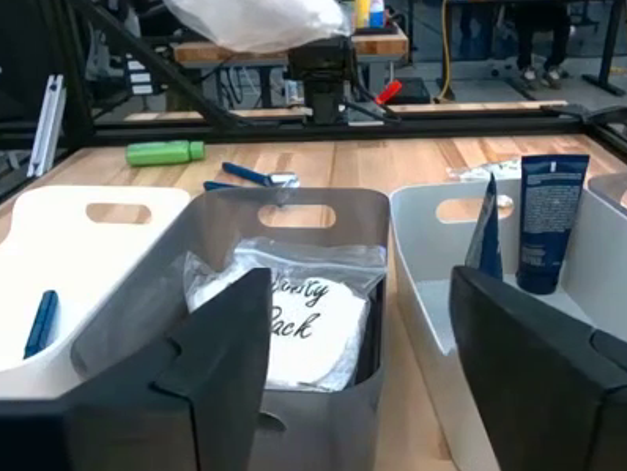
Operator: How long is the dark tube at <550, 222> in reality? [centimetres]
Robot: About 10.1 cm
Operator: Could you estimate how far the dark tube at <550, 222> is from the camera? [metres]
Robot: About 0.355 m
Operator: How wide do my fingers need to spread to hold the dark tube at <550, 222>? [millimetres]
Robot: About 35 mm
